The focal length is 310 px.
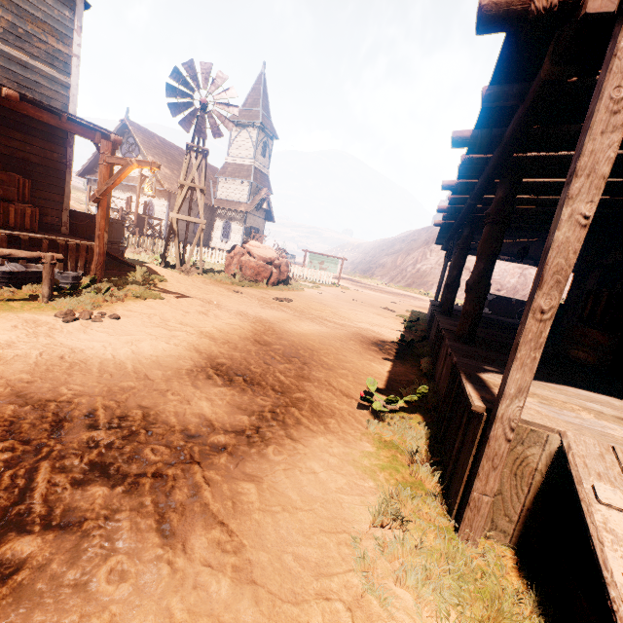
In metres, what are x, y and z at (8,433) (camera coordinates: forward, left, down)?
(2.40, 2.34, 0.94)

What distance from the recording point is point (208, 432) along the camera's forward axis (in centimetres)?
292

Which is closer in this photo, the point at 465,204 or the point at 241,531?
the point at 241,531

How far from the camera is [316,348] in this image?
20.9 ft

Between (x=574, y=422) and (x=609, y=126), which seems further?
(x=574, y=422)

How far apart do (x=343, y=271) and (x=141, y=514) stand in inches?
2589

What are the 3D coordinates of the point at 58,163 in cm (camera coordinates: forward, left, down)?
(861, 698, -410)

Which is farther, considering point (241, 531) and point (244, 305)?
point (244, 305)

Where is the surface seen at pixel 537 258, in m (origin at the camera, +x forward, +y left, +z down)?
(13.59, -9.88, -2.32)

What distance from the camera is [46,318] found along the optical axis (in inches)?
194

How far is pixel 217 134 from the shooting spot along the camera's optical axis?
42.6ft

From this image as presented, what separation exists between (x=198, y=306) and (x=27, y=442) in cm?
582

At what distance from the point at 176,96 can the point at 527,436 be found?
600 inches

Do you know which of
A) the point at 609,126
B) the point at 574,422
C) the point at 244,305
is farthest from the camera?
the point at 244,305

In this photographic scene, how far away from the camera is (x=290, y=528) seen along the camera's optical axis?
2078 mm

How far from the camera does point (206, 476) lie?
236cm

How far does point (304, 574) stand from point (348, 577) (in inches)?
10.3

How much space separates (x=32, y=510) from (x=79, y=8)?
11918 mm

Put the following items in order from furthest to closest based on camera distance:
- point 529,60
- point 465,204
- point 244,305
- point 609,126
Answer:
point 244,305 > point 465,204 > point 529,60 > point 609,126

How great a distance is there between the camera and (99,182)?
707 cm

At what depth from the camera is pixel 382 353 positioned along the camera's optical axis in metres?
6.99

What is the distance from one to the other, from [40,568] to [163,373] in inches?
96.6

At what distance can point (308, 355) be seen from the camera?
572cm
